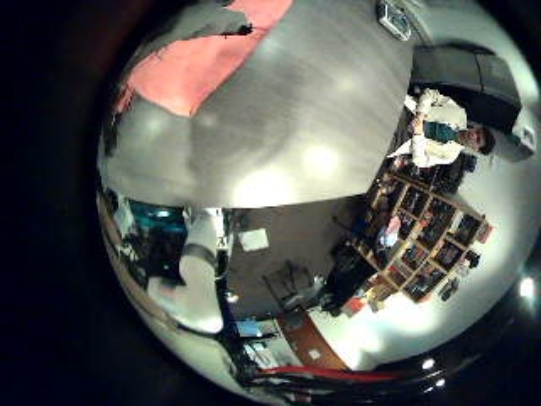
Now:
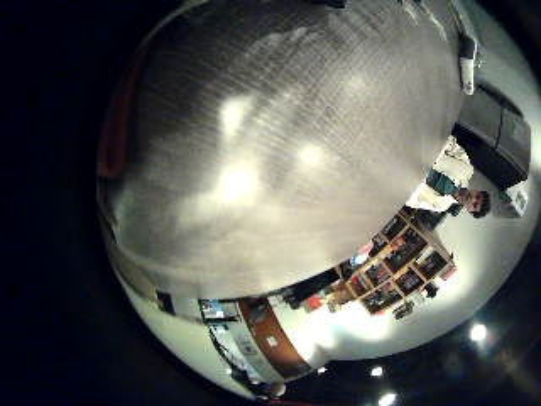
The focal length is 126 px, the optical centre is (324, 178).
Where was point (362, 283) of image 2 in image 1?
[401, 272]
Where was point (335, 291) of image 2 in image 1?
[374, 286]
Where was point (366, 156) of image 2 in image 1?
[319, 67]
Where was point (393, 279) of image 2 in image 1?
[431, 257]
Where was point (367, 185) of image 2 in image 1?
[330, 83]
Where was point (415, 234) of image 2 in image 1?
[440, 203]
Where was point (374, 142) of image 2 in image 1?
[321, 62]
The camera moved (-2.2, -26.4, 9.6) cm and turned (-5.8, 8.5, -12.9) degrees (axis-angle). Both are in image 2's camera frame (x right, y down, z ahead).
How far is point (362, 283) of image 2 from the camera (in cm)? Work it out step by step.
In image 1: (401, 272)
Lens distortion: too large to triangulate
Estimated depth ≈ 179.1 cm
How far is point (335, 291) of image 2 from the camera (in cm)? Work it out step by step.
In image 1: (374, 286)
Lens distortion: too large to triangulate
Estimated depth ≈ 172.8 cm
